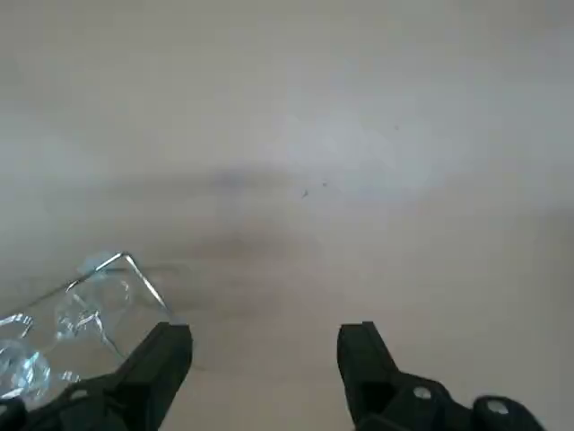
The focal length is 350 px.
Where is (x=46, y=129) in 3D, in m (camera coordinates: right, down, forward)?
(-0.365, -0.134, 0.516)

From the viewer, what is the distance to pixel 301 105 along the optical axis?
0.524 meters

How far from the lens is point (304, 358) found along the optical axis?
59.4 cm

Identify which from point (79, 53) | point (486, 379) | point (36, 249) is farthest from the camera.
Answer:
point (486, 379)

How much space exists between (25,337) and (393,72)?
0.725 metres

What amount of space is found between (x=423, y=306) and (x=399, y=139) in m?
0.280

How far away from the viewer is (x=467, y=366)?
1.986ft

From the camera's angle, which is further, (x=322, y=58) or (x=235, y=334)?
(x=235, y=334)

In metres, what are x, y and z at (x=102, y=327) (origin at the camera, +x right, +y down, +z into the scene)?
(-0.310, 0.179, 0.570)

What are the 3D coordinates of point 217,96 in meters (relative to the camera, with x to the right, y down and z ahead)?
(-0.108, -0.184, 0.518)

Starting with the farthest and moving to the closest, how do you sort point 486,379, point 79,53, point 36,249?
point 486,379 > point 36,249 > point 79,53

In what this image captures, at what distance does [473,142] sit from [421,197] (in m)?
0.118

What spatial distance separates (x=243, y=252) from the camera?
0.559m

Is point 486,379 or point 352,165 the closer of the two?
point 352,165

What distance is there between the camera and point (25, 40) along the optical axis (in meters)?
0.493

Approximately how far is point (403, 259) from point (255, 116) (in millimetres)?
329

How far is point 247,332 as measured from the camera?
0.582 m

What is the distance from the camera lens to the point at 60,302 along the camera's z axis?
0.560 metres

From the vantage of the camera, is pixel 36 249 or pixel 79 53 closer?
pixel 79 53

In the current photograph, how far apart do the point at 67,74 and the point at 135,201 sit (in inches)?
8.15

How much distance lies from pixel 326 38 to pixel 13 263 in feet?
1.962

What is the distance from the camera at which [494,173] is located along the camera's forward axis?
54.8 cm

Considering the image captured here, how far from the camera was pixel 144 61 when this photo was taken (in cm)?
50.5
